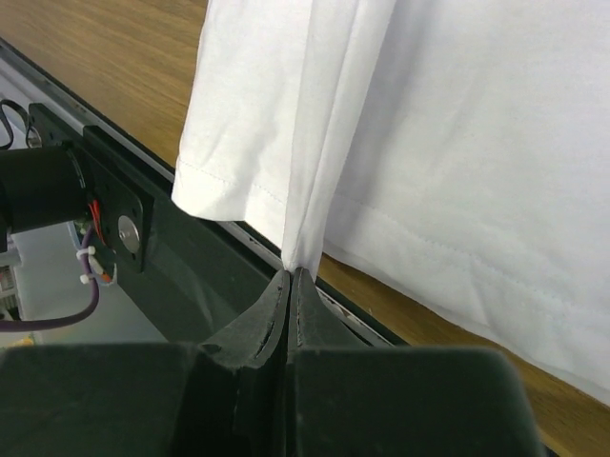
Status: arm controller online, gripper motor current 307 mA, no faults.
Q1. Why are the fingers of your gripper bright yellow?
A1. The gripper's fingers are actually black, not bright yellow.

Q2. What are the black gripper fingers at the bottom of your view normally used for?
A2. They are normally used for grasping and holding objects.

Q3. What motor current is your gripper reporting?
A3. The gripper motor current is reported as 307 mA.

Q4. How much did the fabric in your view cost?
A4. Can't tell from the photo.

Q5. How far are the spot seen at (192, 276) and the spot seen at (305, 238) from each other? Reply in plain English.
A5. distance from the spot seen at (192, 276) to the spot seen at (305, 238) is roughly 13.1 centimeters

Q6. Depth reading at the spot seen at (192, 276)? Reply in plain English.
A6. The spot seen at (192, 276) appears at a camera distance of 25.2 centimeters.

